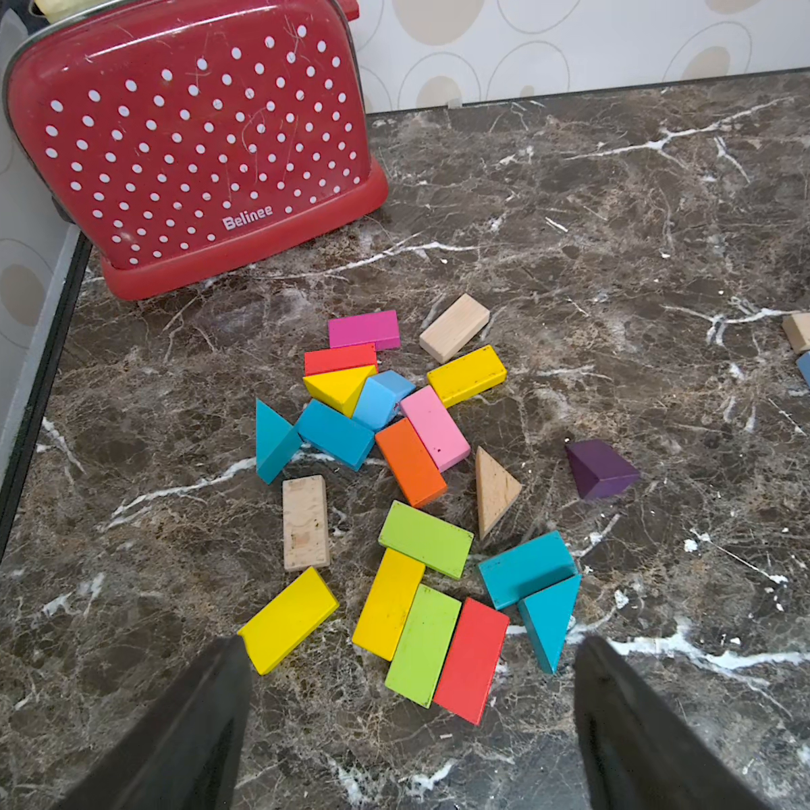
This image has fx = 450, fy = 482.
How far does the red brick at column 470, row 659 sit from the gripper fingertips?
Around 21.1 centimetres to the red brick at column 470, row 659.

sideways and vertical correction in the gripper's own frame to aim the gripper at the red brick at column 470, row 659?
Go 4.0 centimetres right and 16.9 centimetres down.

